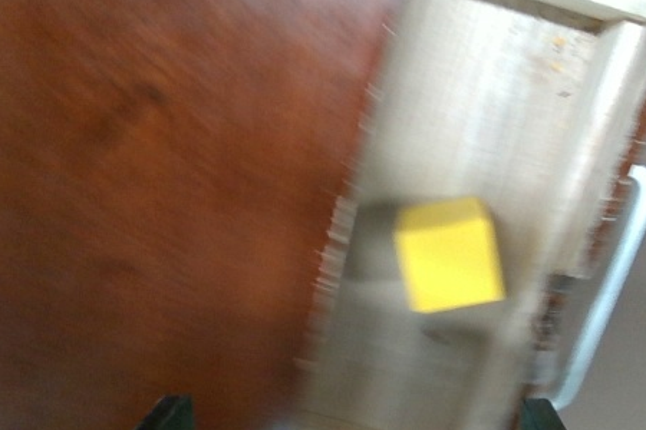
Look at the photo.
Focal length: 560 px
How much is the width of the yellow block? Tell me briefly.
roughly 53 millimetres
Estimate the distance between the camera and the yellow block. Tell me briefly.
Around 303 millimetres.
